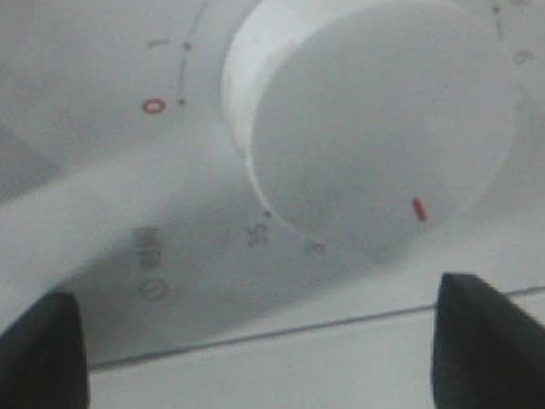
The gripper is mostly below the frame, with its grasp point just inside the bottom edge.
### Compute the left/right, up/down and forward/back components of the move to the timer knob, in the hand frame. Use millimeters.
11mm to the right, 47mm up and 6mm back, relative to the hand.

